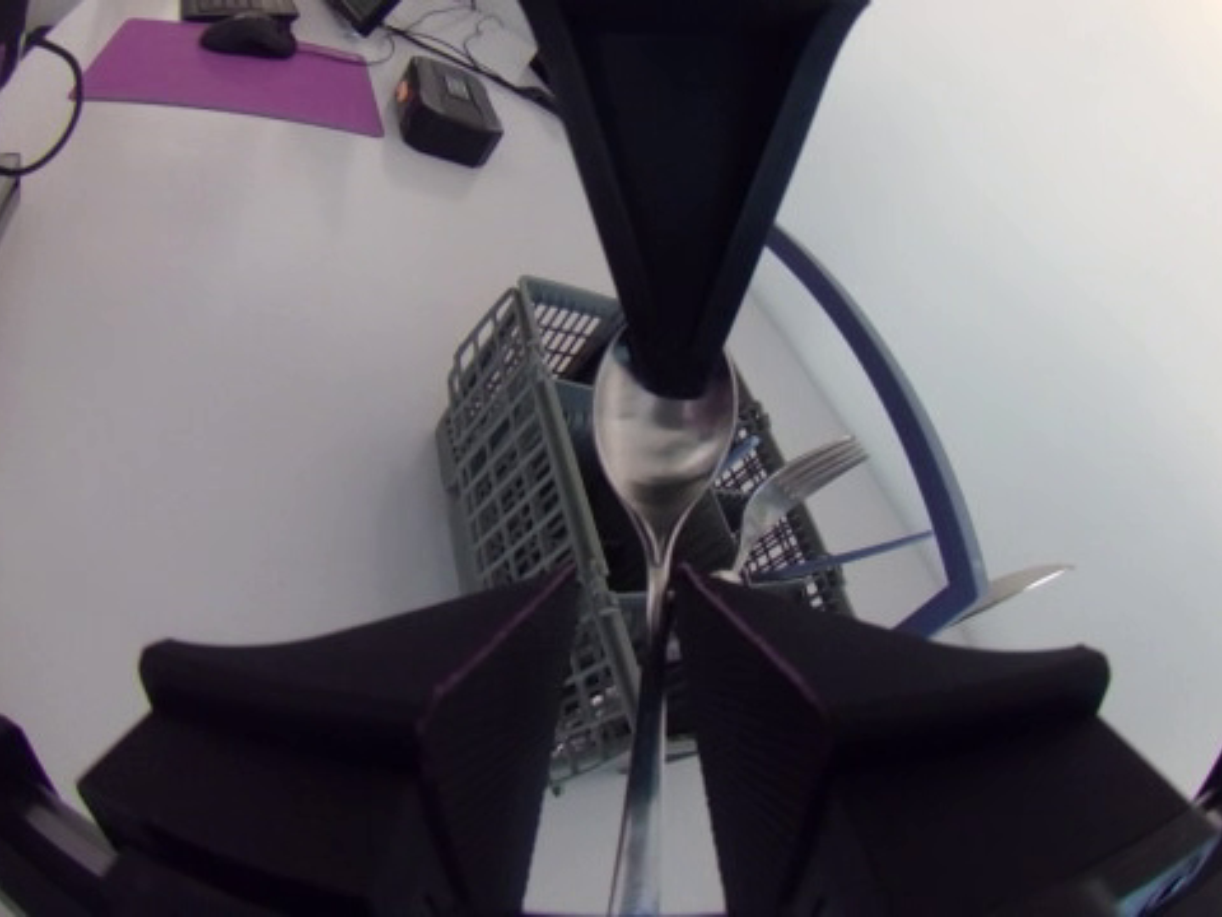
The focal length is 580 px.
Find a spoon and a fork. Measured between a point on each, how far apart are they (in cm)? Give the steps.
Spoon: pixel (660, 434), depth ≈ 10.7 cm
Fork: pixel (828, 459), depth ≈ 22.6 cm
Offset in the image plane ≈ 7.5 cm
Depth offset = 22.6 - 10.7 = 11.9 cm
Straight-line distance = √(offset in the image plane² + depth offset²) = √(7.5² + 11.9²) = 14.1 cm
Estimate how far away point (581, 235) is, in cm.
62.2
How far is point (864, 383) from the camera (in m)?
0.738
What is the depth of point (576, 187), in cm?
70.4
